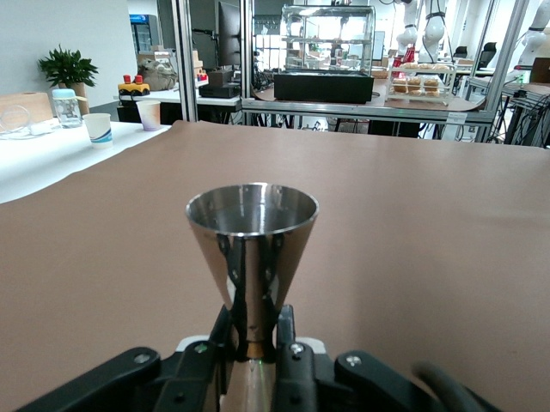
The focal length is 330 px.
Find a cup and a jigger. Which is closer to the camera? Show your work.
Cup: at (98, 122), depth ≈ 88.8 cm
Jigger: at (229, 214), depth ≈ 13.0 cm
Depths: 13.0 < 88.8
Answer: jigger
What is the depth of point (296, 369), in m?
0.105
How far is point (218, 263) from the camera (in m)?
0.108
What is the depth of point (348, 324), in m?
0.338
